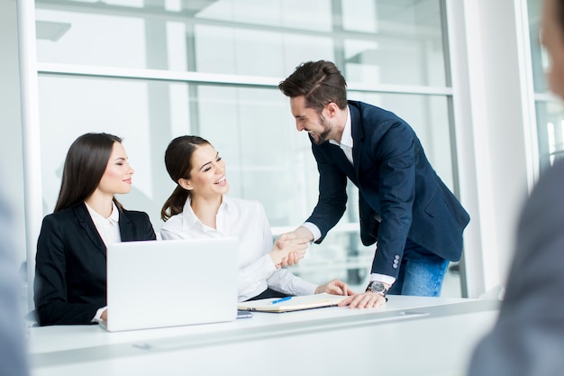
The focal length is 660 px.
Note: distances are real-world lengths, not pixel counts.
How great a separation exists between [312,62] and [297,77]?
0.13 m

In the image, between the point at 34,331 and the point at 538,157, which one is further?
the point at 538,157

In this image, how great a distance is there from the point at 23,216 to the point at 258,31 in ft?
6.44

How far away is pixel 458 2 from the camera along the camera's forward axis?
5359mm

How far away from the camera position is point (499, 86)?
521 cm

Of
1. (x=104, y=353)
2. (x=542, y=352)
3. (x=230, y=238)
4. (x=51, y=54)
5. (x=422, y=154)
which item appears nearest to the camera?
(x=542, y=352)

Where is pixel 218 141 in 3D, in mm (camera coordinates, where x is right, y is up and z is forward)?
(-407, 300, 4234)

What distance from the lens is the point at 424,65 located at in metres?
5.26

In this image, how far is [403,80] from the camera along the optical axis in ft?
16.7

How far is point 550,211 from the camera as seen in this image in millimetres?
443

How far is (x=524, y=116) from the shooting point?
16.5 feet

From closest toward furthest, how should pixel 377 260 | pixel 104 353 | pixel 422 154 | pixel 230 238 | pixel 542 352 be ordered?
pixel 542 352
pixel 104 353
pixel 230 238
pixel 377 260
pixel 422 154

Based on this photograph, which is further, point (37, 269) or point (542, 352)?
point (37, 269)

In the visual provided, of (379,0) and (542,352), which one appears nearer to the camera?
(542,352)

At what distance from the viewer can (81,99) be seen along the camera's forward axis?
152 inches

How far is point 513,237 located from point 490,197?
200 inches

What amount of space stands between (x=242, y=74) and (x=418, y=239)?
196cm

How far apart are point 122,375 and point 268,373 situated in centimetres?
28

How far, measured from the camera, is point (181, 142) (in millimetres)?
3168

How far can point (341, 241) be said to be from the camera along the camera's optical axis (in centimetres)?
463

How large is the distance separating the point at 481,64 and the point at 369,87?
109 centimetres

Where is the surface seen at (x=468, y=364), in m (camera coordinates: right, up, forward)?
(0.14, -0.13, 0.50)

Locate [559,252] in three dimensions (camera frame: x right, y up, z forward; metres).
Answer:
(0.18, -0.04, 0.44)
